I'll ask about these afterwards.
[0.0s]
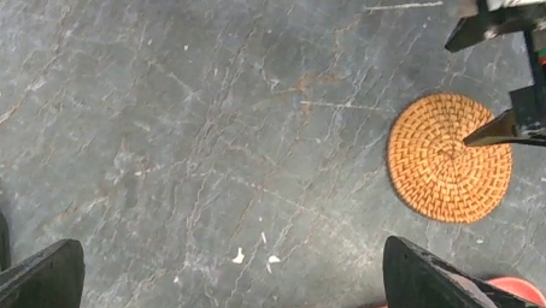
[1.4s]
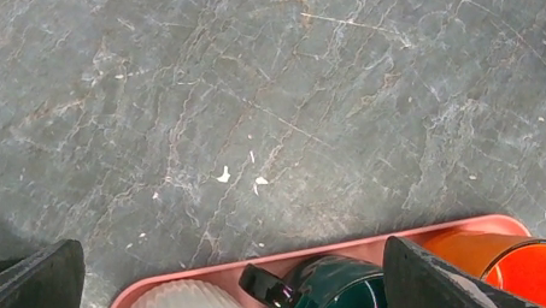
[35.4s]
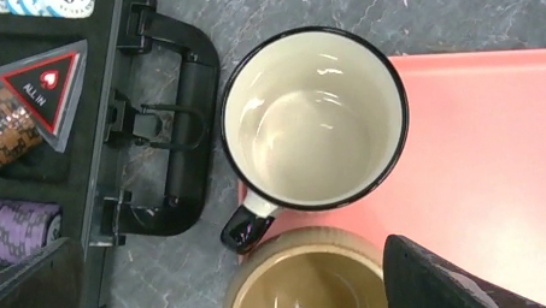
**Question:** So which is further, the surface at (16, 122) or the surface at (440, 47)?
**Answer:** The surface at (440, 47).

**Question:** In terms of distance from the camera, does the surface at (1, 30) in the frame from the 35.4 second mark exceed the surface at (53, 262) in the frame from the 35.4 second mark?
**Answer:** Yes.

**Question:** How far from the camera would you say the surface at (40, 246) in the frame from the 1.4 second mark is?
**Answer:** ~308 millimetres.

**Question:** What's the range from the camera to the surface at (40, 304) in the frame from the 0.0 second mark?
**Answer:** ~110 millimetres.

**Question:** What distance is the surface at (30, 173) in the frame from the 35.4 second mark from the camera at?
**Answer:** ~313 millimetres.

